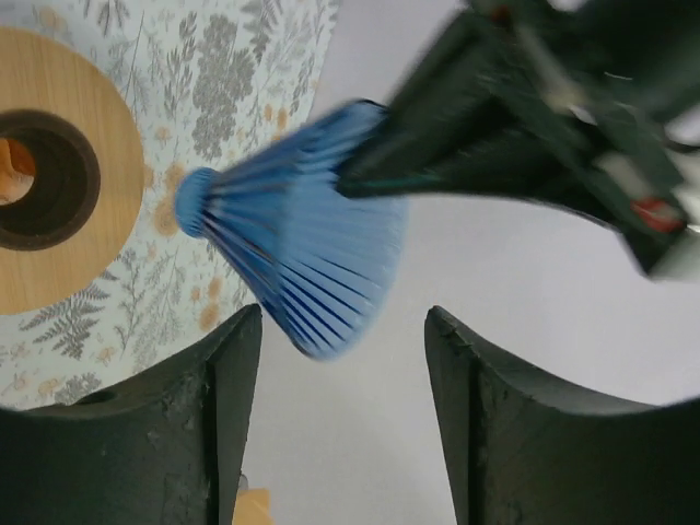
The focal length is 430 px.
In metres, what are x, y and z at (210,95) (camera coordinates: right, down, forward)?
(-0.152, -0.185, 0.469)

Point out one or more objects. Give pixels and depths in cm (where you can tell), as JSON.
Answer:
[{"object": "dripper", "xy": [295, 252], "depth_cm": 15.6}, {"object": "ring", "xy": [88, 164]}]

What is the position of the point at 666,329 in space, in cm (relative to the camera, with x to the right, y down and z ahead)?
(39.8, 8.2, 53.0)

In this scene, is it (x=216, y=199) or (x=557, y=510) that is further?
(x=216, y=199)

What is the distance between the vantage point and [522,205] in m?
0.59

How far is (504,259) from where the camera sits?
59.0 centimetres

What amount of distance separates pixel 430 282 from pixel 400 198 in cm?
44.0

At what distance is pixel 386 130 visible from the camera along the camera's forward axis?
159mm

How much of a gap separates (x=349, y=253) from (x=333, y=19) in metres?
0.63

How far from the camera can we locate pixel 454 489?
0.11 meters

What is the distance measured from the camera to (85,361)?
0.41 meters

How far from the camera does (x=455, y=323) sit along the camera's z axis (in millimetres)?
122

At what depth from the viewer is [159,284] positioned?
0.47 meters

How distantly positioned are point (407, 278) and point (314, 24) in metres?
0.40

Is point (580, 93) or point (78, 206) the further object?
point (78, 206)

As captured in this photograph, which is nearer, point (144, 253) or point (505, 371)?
point (505, 371)

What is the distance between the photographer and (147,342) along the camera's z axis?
481 mm

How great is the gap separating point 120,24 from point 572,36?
363 mm
